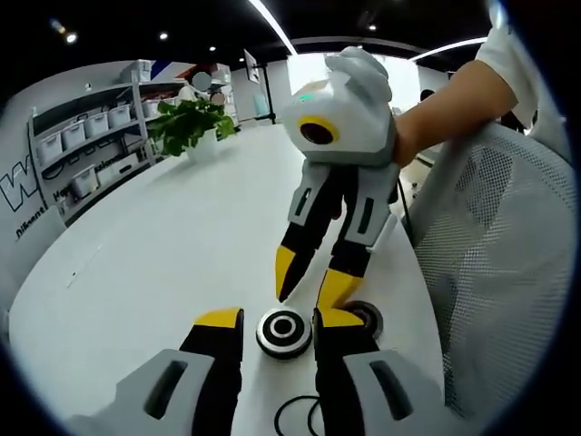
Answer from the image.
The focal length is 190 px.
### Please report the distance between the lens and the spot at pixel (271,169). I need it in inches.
19.6

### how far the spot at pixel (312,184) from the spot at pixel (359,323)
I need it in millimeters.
119

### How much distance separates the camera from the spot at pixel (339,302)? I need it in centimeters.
12.8

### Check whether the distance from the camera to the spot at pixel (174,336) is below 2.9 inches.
no

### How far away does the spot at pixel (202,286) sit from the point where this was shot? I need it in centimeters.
19.3

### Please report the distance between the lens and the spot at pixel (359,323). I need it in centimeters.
8.3

